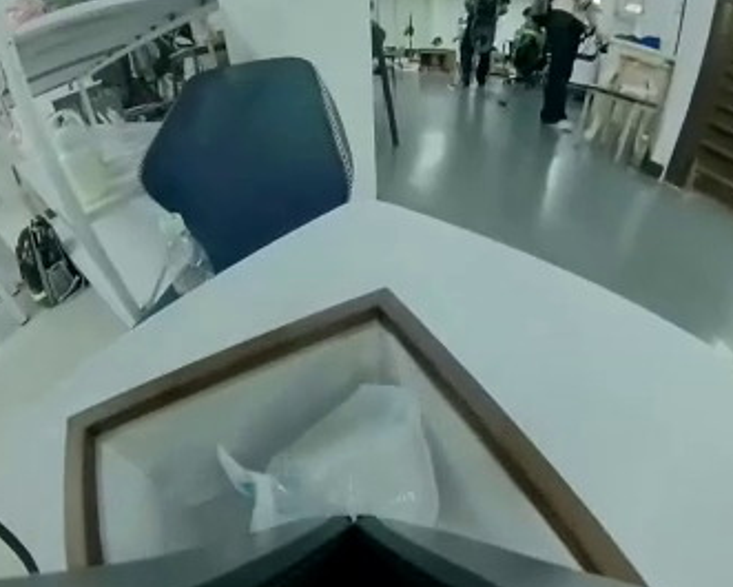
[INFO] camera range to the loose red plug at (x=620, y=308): not visible
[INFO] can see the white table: true
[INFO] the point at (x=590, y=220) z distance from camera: 1335 mm
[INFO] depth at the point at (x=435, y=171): 1753 mm
